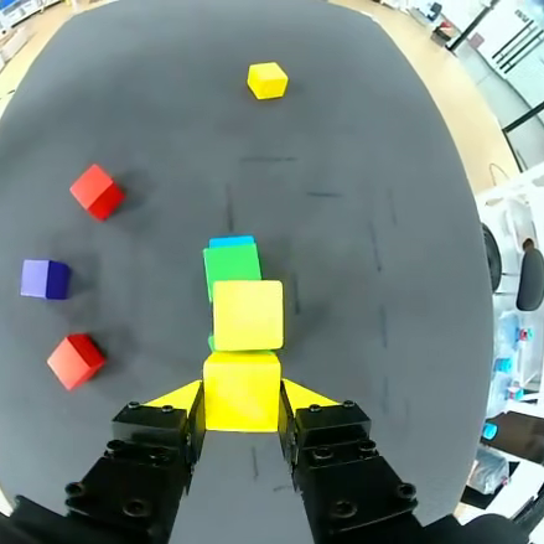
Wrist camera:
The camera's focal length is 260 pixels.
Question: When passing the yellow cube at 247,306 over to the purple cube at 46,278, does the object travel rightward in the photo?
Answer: no

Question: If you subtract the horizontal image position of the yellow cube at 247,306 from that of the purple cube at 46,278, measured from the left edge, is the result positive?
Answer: no

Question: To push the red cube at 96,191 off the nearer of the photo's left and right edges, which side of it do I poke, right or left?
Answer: right

